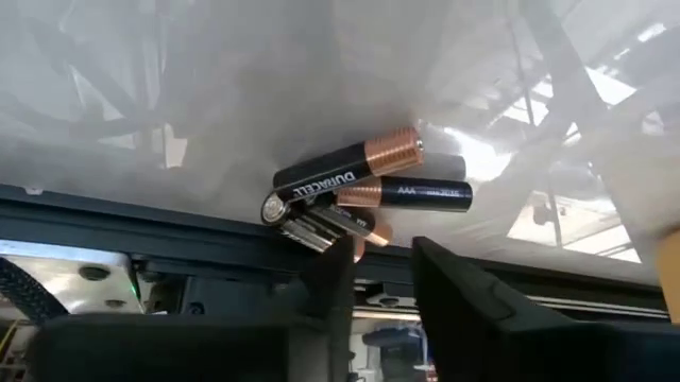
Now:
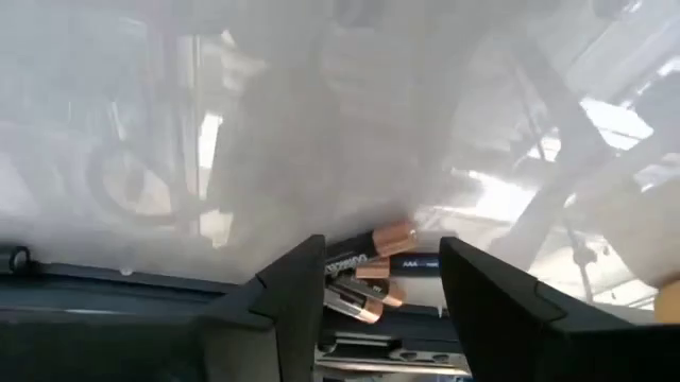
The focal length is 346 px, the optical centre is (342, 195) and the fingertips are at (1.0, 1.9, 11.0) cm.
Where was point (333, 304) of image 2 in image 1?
[306, 239]
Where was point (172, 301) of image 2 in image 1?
[95, 230]
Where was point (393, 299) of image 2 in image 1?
[378, 237]
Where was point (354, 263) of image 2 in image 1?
[337, 184]
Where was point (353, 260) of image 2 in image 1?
[336, 180]
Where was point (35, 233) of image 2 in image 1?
out of view
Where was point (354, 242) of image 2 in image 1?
[338, 157]
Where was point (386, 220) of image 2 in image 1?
[381, 130]
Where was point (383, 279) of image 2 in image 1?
[370, 209]
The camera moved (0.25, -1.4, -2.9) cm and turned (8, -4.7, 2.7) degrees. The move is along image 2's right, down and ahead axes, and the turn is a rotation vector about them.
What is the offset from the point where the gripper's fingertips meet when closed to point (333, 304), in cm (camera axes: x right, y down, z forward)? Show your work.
In image 1: (306, 239)
Lens distortion: small
With the camera's turn undone = (306, 239) rotated by (-8, 4.7, -2.7) degrees = (337, 290)
Parallax in y = 290 - 304 = -14 px
Pixels from centre = 290 - 195 = 95 px
Depth = (focal length × move down - pixels from centre × move ahead) / parallax = (346 × (-1.4) - 95 × (-2.9)) / (-14) = (-484.4 - (-275.5)) / (-14) = -208.9 / (-14) = 14.9 cm
Right of the camera = (x - centre x) × depth / focal length = (333 - 342) × 14.9 / 346 = -0.4 cm
Down from the camera = (y - centre y) × depth / focal length = (304 - 195) × 14.9 / 346 = 4.7 cm
Offset = (right, down, depth) - fingertips = (-0.4, 4.7, 14.9) - (1.0, 1.9, 11.0) = (-1.4, 2.8, 3.9) cm
Between the fingers? no
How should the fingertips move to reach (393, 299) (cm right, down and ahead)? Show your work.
In image 1: (378, 237)
Lens distortion: small
With the camera's turn undone = (378, 237) rotated by (-8, 4.7, -2.7) degrees = (412, 286)
Parallax in x = 412 - 393 = 19 px
Pixels from centre = 412 - 342 = 70 px
Depth = (focal length × move right - pixels from centre × move ahead) / parallax = (346 × 0.25 - 70 × (-2.9)) / 19 = (86.5 - (-203)) / 19 = 289.5 / 19 = 15.2 cm
Right of the camera = (x - centre x) × depth / focal length = (393 - 342) × 15.2 / 346 = 2.2 cm
Down from the camera = (y - centre y) × depth / focal length = (299 - 195) × 15.2 / 346 = 4.6 cm
Offset = (right, down, depth) - fingertips = (2.2, 4.6, 15.2) - (1.0, 1.9, 11.0) = (1.2, 2.7, 4.2) cm
Between the fingers? no
